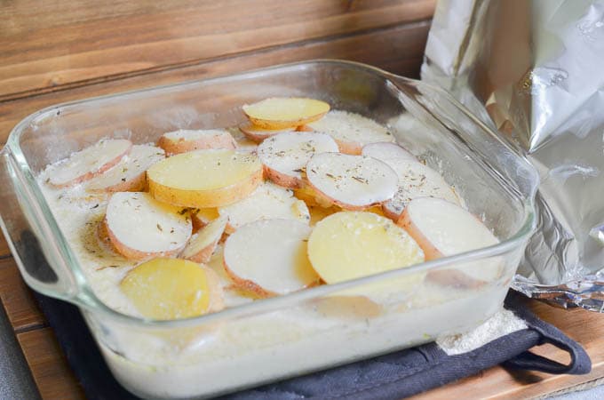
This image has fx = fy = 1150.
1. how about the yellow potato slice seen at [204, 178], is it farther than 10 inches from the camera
Yep.
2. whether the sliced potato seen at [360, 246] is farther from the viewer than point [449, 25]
Nope.
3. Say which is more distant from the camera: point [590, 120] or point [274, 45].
Point [274, 45].
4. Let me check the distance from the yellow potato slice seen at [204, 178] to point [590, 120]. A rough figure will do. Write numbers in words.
Nine inches.
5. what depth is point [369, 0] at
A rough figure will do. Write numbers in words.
Thirty-two inches.
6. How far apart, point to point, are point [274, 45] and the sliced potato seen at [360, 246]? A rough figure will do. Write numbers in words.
Ten inches.
